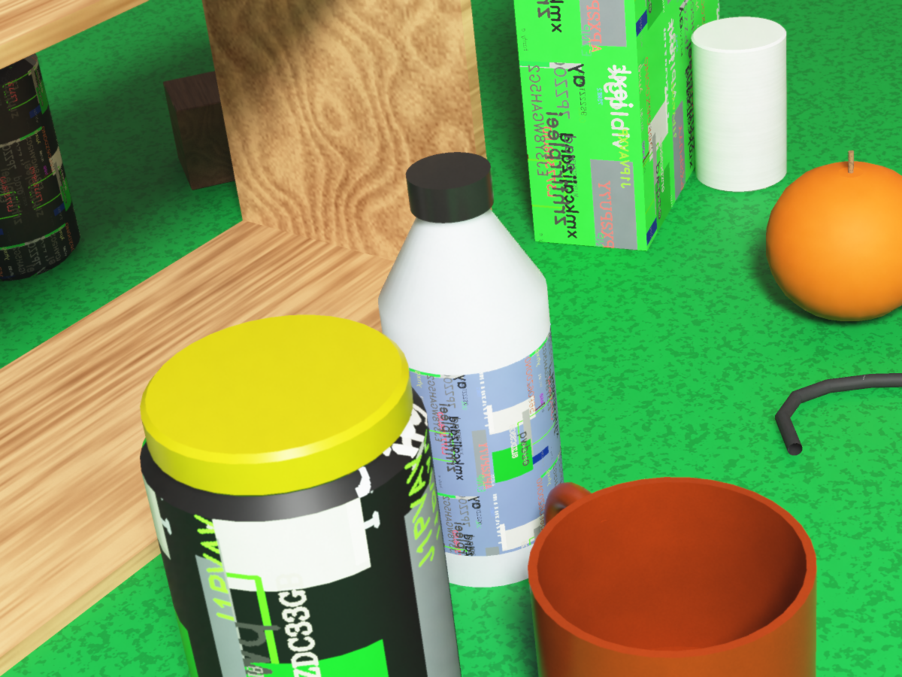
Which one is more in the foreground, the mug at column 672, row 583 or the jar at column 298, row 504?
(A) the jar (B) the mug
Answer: A
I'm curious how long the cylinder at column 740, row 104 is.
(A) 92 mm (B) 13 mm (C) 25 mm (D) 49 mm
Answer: A
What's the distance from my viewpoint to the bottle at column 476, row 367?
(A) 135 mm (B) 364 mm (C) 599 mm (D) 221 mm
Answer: C
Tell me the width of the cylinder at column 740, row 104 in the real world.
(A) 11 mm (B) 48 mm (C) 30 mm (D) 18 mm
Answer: B
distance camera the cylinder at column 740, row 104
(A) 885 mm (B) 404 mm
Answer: A
